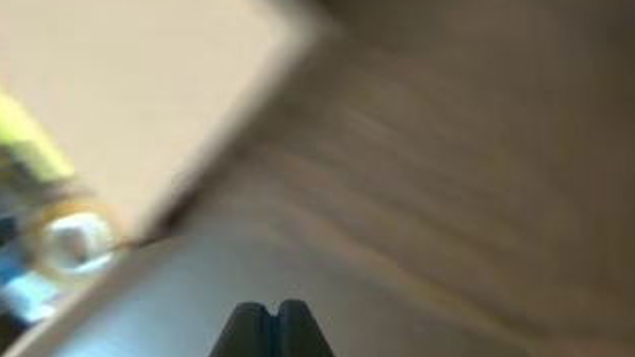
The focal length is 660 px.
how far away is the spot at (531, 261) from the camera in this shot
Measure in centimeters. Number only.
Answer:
39.0
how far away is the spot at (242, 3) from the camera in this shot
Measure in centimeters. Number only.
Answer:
28.5
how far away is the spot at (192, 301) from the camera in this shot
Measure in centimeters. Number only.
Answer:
38.8
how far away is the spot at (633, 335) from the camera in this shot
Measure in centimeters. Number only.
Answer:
38.9
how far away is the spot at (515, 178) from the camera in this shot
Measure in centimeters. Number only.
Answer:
39.1
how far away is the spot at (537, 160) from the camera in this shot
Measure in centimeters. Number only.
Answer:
39.1
